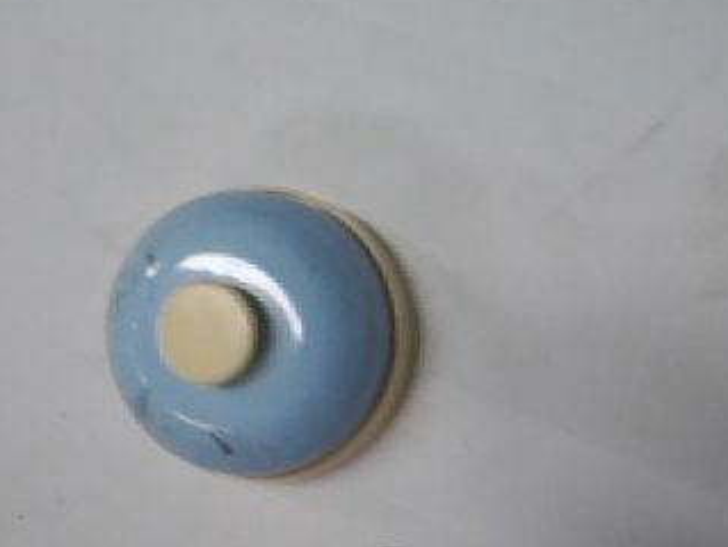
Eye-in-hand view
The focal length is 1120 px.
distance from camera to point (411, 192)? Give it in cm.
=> Roughly 24.9 centimeters
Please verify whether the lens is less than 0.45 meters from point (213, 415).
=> Yes
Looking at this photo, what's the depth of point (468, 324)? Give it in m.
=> Roughly 0.245 meters
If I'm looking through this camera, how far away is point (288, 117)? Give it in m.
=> Roughly 0.256 meters
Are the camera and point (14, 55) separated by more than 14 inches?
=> No
